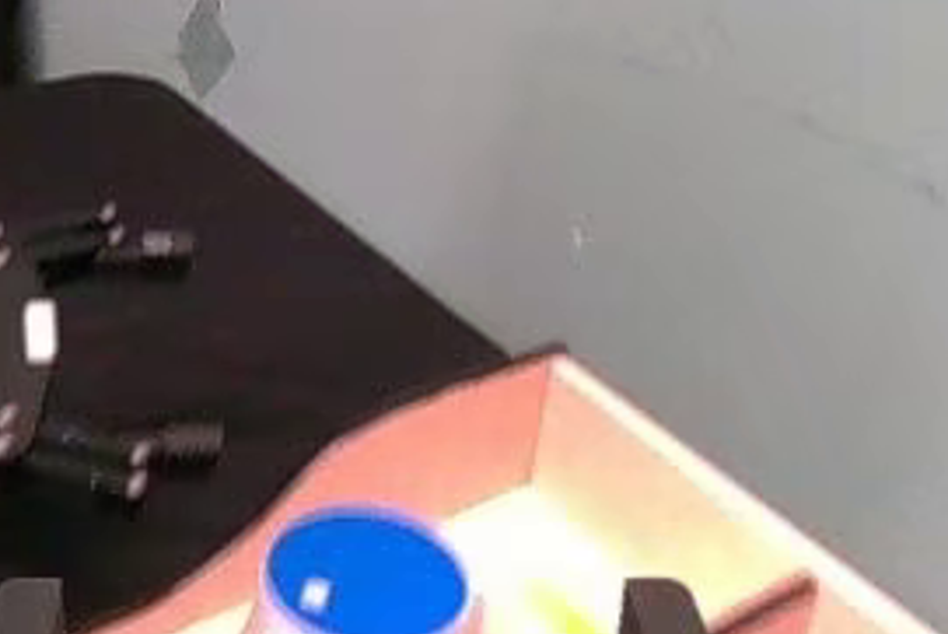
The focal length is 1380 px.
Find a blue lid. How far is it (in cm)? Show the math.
Location: (369, 572)
Endpoints: (267, 577), (463, 577)
Size in pixels = 463 - 267 = 196 px
True size: about 5.0 cm
Depth = focal length * true size / size in pixels = 1380 * 5.0 / 196 = 35.2 cm
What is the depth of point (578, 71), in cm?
61.2
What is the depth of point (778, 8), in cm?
51.4
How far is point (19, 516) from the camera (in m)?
0.560
